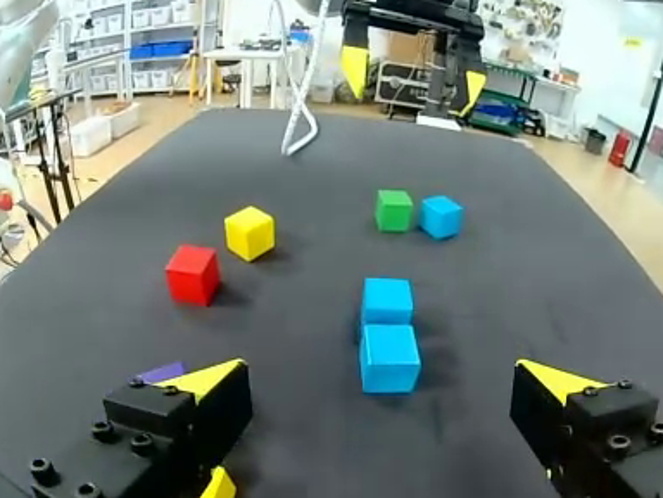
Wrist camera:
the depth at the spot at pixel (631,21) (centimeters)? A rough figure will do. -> 278
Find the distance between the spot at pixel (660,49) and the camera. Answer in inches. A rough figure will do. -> 95
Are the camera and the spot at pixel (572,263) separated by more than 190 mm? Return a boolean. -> True
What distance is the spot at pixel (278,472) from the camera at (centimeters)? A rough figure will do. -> 16
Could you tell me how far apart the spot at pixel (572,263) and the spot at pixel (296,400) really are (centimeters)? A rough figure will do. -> 31
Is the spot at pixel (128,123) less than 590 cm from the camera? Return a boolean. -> True
